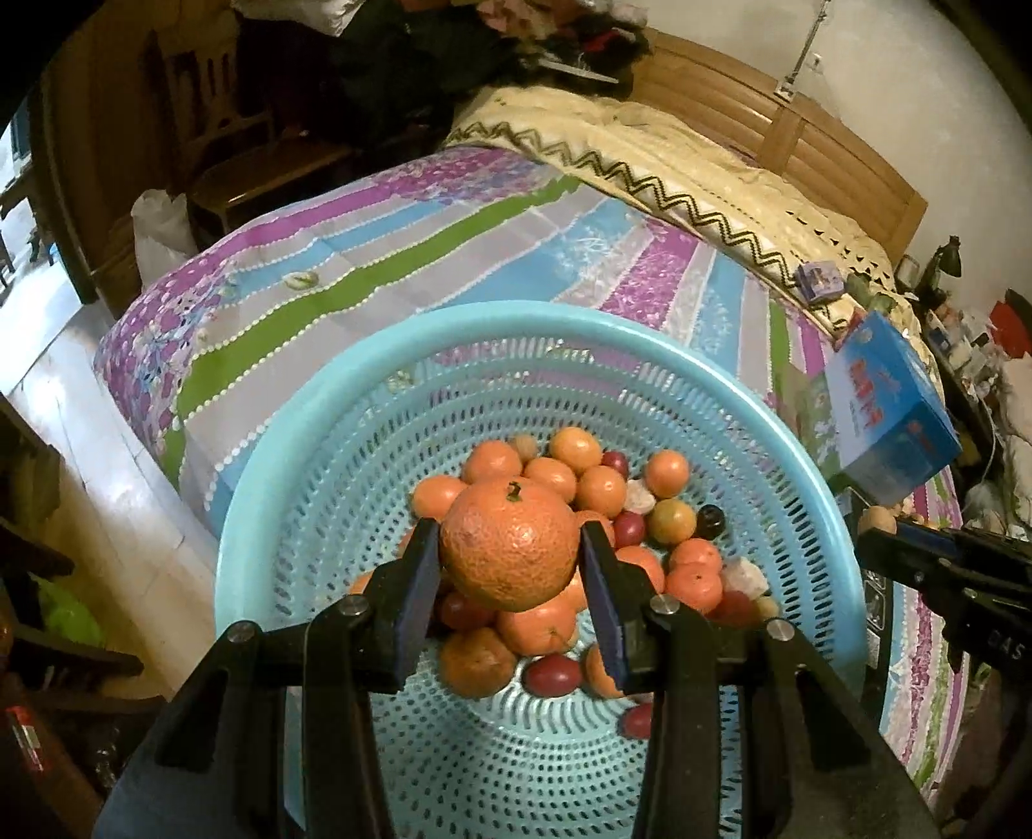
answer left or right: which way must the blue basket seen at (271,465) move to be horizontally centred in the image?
right

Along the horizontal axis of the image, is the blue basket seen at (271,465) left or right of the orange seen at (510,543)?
left

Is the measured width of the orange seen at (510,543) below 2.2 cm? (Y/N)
N

